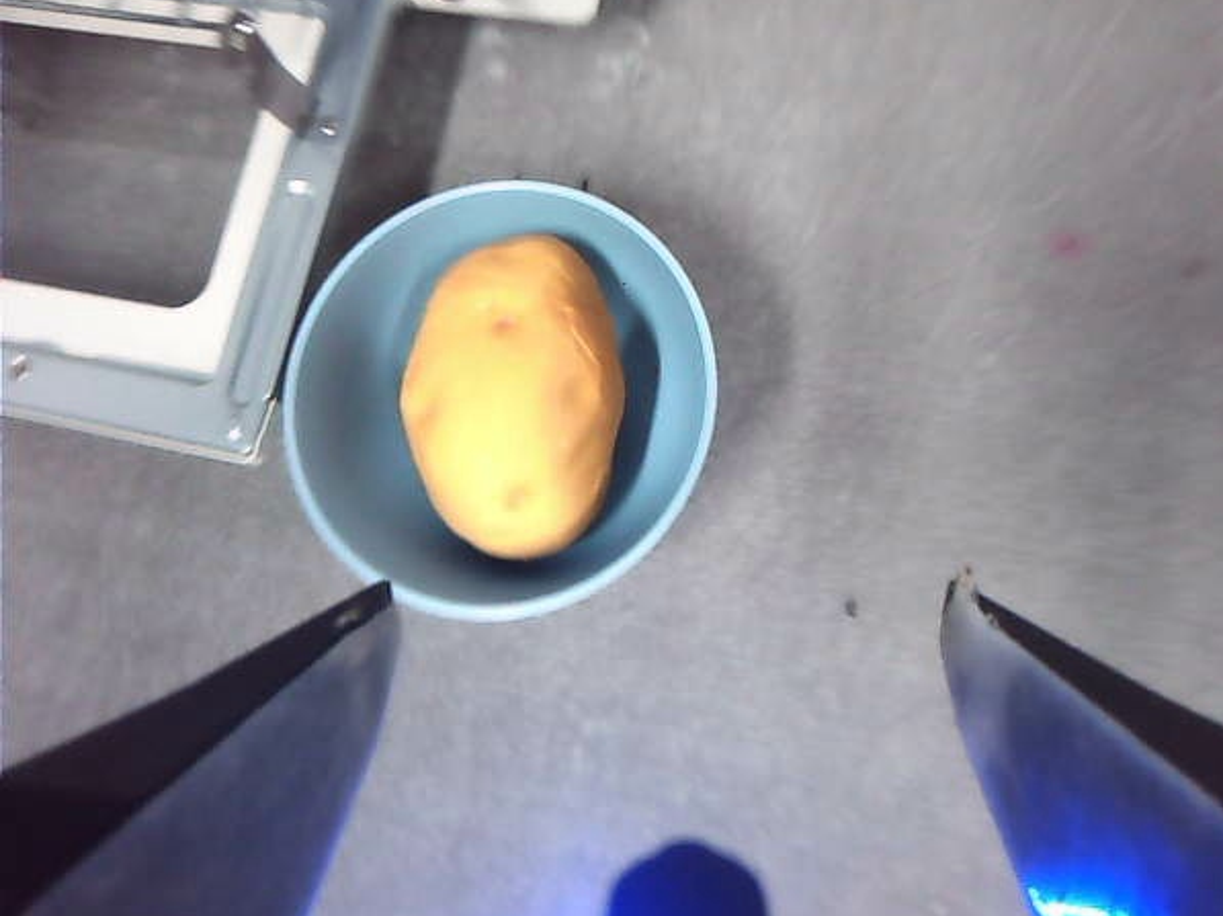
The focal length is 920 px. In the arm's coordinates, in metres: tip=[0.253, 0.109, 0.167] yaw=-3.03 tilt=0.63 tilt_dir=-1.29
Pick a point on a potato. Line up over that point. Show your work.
Potato: pixel (513, 388)
Where the gripper would land: (726, 636)
Offset right in the image ≈ -0.055 m
Offset up in the image ≈ 0.065 m
Image right, in the arm's axes = (cos(yaw), sin(yaw)) = (cos(-3.03), sin(-3.03)) = (-0.994, -0.111)
Image up, in the arm's axes = (-sin(yaw), cos(yaw)) = (0.111, -0.994)
Move = offset right · image right + offset up · image up = -0.055 · (-0.994, -0.111) + 0.065 · (0.111, -0.994) = (0.062, -0.059) m
Target = tip + move = (0.253, 0.109) + (0.062, -0.059) = (0.315, 0.050) m
Length of the move = √(0.062² + (-0.059)²) = 0.086 m
Already lined up (within 0.02 m)? 0.086 ≥ 0.02, so no
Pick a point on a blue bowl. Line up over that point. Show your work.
Blue bowl: pixel (349, 455)
Where the gripper would land: (726, 636)
Offset right in the image ≈ -0.109 m
Offset up in the image ≈ 0.050 m
Image right, in the arm's axes = (cos(yaw), sin(yaw)) = (cos(-3.03), sin(-3.03)) = (-0.994, -0.111)
Image up, in the arm's axes = (-sin(yaw), cos(yaw)) = (0.111, -0.994)
Move = offset right · image right + offset up · image up = -0.109 · (-0.994, -0.111) + 0.050 · (0.111, -0.994) = (0.114, -0.038) m
Target = tip + move = (0.253, 0.109) + (0.114, -0.038) = (0.367, 0.071) m
Length of the move = √(0.114² + (-0.038)²) = 0.120 m
Already lined up (within 0.02 m)? 0.120 ≥ 0.02, so no
